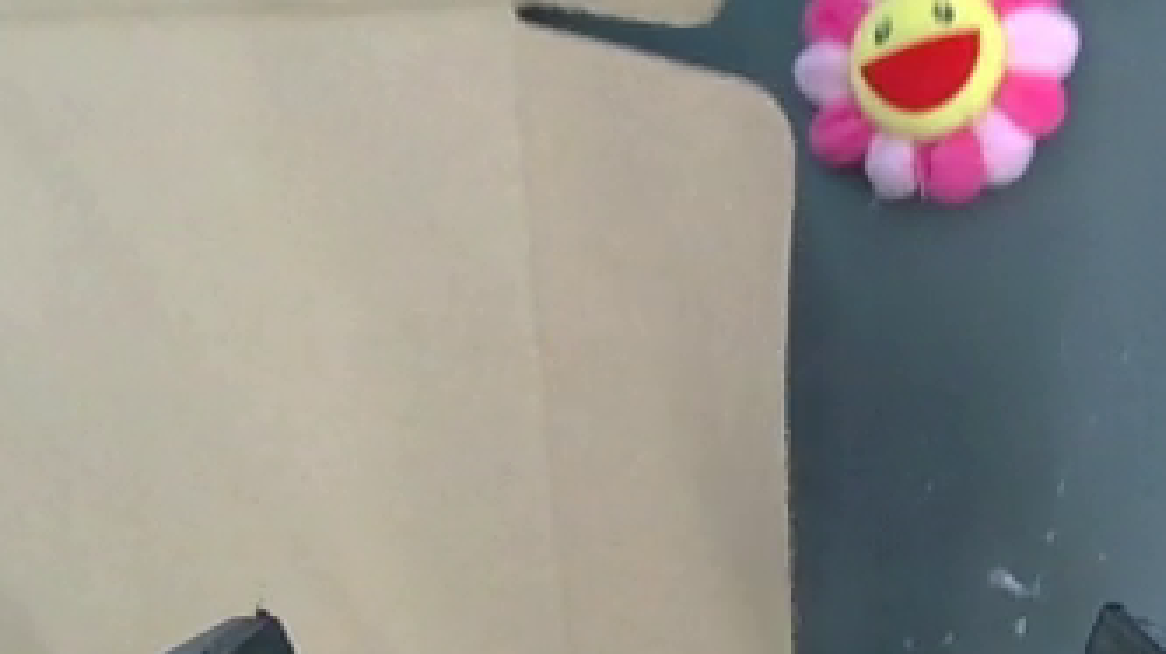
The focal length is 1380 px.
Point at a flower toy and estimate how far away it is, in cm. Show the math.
Pixel: (936, 61)
Edge pixels: (796, 61), (1073, 61)
Size in pixels = 1073 − 796 = 277 px
Real size ≈ 7.0 cm
Distance = focal length × real size / size in pixels = 1380 × 7.0 / 277 = 34.9 cm
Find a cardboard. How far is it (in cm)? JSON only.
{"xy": [127, 253], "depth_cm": 28.4}
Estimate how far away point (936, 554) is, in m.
0.340
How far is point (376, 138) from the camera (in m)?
0.254
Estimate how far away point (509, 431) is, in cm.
25.8
